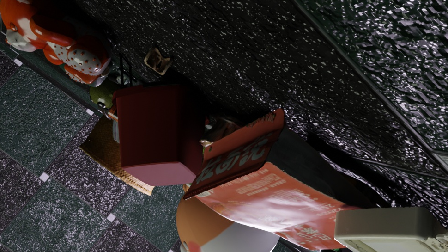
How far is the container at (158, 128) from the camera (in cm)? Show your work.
Endpoints: (161, 84), (161, 185)
Real size ≈ 15.2 cm
Apparent size = 185 − 84 = 101 px
Focal length ≈ 420 px
Depth = focal length × real size ÷ apparent size = 420 × 15.2 ÷ 101 = 63.2 cm
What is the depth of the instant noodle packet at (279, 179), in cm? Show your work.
Endpoints: (224, 136), (375, 206)
Real size ≈ 20.1 cm
Apparent size = √((375 − 224)² + (206 − 136)²) = 166 px
Depth = focal length × real size ÷ apparent size = 420 × 20.1 ÷ 166 = 50.9 cm
